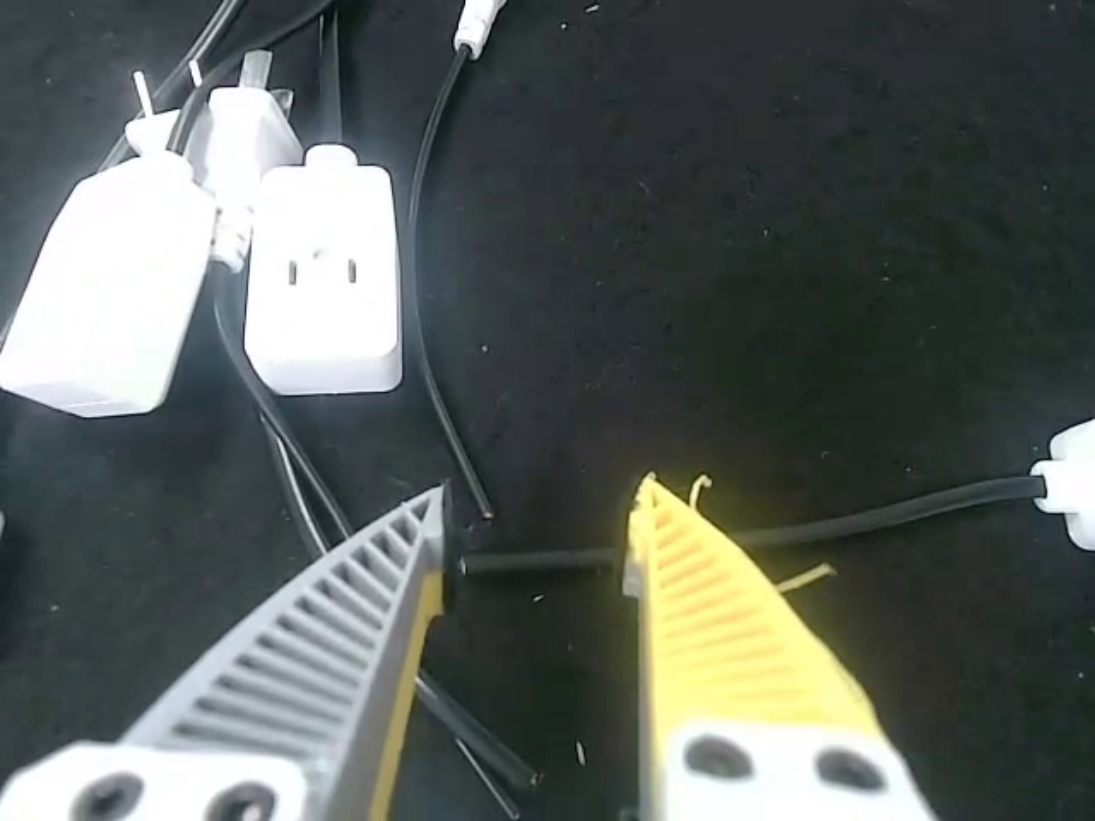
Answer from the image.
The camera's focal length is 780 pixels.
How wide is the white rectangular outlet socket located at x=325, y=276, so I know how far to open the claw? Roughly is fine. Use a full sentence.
To grasp the white rectangular outlet socket located at x=325, y=276, the gripper must open about 0.03 meters.
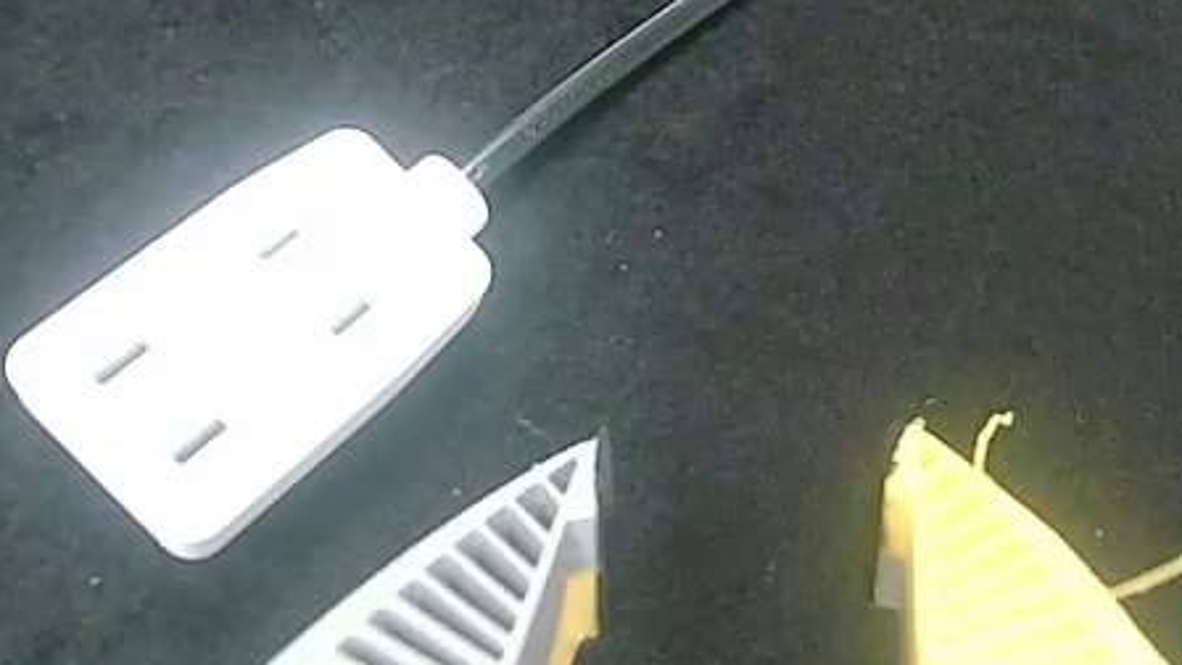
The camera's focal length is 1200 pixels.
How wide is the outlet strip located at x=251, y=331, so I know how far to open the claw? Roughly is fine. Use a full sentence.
To grasp the outlet strip located at x=251, y=331, the gripper must open about 0.03 meters.
